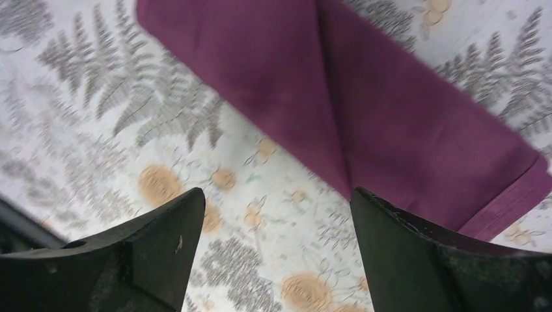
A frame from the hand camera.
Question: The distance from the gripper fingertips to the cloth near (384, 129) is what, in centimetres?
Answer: 7.7 cm.

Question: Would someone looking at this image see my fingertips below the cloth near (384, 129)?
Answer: Yes.

